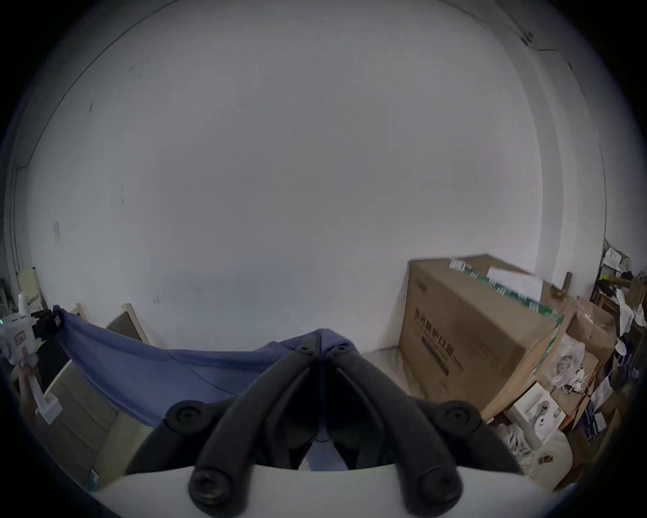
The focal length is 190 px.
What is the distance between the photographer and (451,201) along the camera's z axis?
27.81 inches

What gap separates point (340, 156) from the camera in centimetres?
63.6

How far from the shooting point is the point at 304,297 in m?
0.79

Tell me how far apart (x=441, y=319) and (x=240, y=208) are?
837 mm

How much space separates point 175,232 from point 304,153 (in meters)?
0.62

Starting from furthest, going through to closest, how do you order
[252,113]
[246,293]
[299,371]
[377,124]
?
[246,293]
[377,124]
[252,113]
[299,371]

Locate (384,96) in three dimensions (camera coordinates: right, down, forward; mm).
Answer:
(247, -654, 561)

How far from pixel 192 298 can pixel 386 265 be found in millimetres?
888

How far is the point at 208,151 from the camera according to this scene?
57.4cm

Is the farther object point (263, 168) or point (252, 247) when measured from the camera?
point (252, 247)

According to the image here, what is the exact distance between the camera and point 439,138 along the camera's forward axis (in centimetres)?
61.9

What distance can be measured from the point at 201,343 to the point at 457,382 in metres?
1.15

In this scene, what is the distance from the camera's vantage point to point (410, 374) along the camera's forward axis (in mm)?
731

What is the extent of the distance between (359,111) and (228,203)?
0.61 meters

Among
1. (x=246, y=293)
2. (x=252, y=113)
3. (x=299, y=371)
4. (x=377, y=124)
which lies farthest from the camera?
(x=246, y=293)

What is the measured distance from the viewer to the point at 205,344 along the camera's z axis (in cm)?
82.0

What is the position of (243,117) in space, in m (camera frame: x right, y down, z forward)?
(-0.298, -0.530, 0.550)

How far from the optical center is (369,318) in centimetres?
86.1

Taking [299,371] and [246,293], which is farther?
[246,293]

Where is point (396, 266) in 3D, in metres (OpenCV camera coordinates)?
(0.318, 0.033, 0.793)

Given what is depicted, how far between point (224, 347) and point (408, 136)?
1285 millimetres

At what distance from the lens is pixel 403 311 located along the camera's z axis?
87.1 centimetres

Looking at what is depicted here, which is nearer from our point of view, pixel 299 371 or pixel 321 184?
pixel 299 371
